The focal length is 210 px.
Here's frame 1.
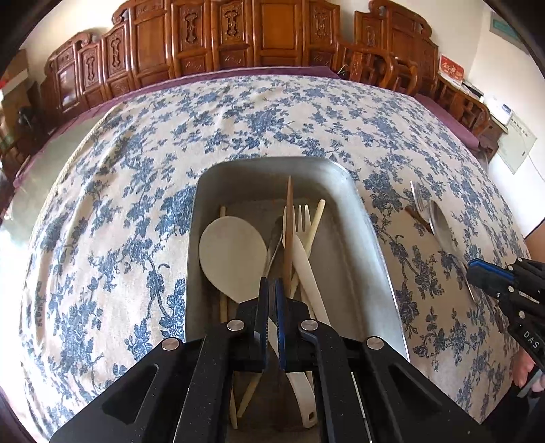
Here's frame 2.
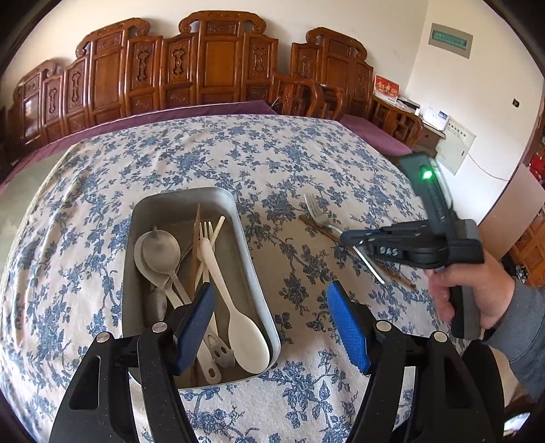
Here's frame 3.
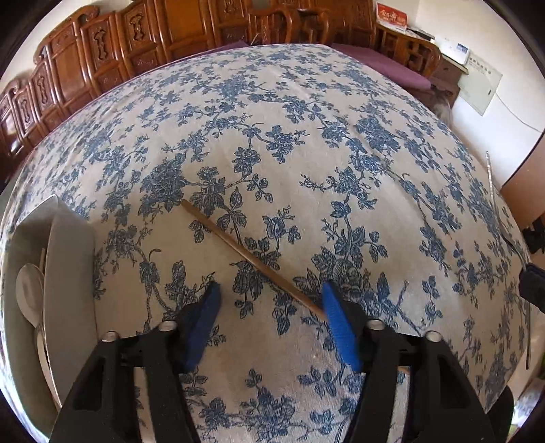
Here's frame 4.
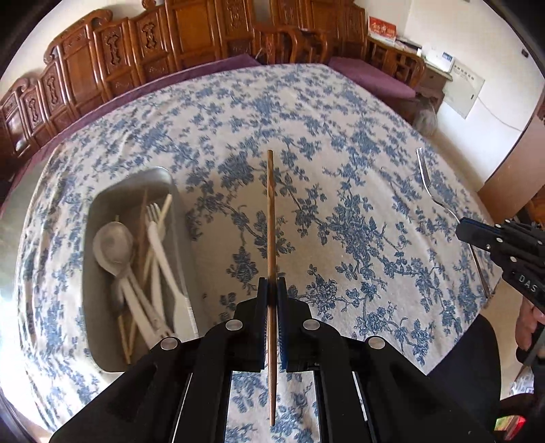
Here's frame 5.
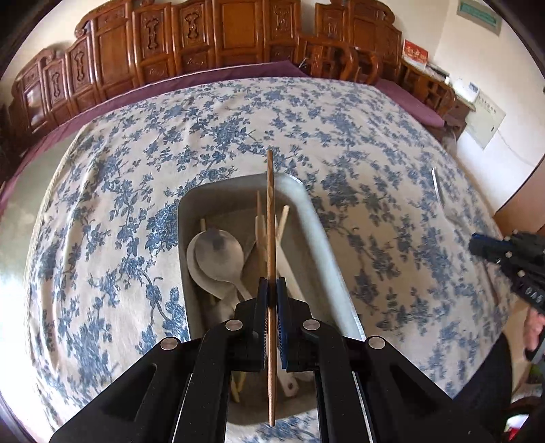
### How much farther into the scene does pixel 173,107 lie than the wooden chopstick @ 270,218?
23.3 centimetres.

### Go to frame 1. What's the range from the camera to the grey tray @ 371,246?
13.3 centimetres.

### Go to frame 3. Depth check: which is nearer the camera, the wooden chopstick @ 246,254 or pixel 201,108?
The wooden chopstick @ 246,254.

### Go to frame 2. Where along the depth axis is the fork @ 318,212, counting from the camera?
32.4 centimetres.

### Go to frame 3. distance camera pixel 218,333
11.4 centimetres.

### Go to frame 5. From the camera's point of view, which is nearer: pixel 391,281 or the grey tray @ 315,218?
The grey tray @ 315,218.

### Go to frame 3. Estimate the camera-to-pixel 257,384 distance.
10.0 centimetres.

